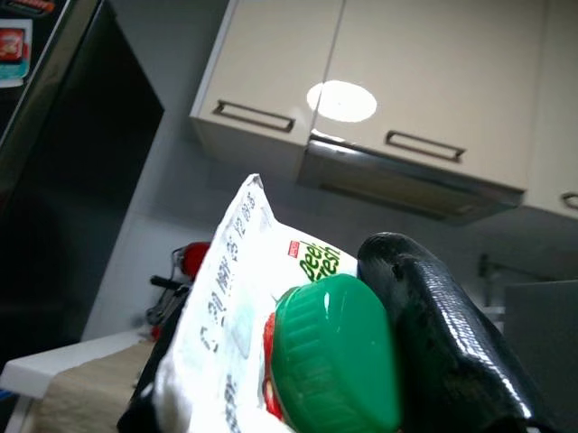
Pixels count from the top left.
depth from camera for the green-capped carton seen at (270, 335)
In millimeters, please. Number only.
69
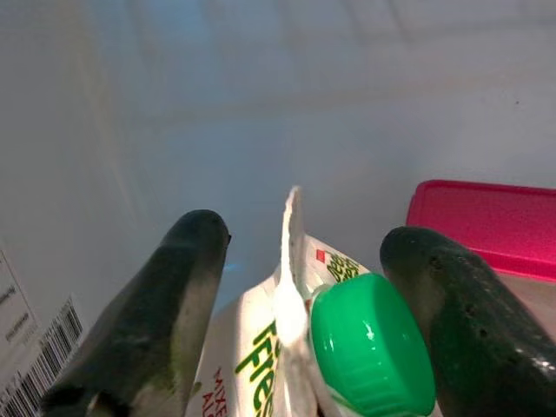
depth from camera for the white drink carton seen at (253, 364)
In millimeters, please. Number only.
86
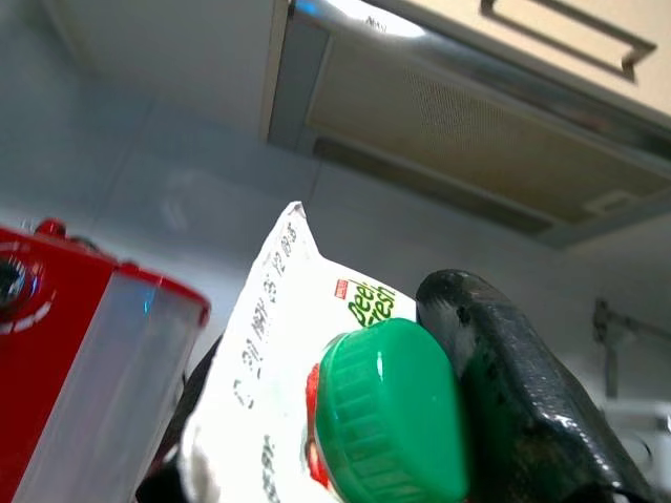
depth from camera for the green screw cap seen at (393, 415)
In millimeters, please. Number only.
58
